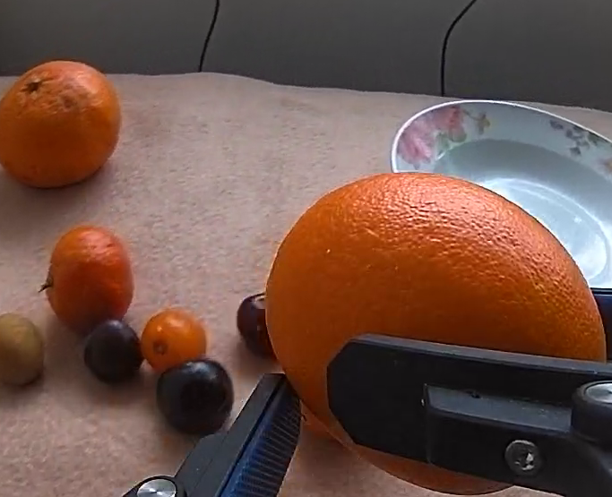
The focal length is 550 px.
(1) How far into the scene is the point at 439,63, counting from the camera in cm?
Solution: about 51.8 centimetres
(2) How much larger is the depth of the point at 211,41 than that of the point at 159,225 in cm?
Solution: about 22.7 centimetres
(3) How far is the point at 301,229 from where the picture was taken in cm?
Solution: about 11.0 centimetres
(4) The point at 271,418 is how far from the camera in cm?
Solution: about 9.7 centimetres
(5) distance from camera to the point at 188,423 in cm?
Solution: about 17.6 centimetres
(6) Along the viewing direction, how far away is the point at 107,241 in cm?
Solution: about 20.5 centimetres
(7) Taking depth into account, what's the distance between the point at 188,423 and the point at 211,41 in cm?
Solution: about 39.9 centimetres
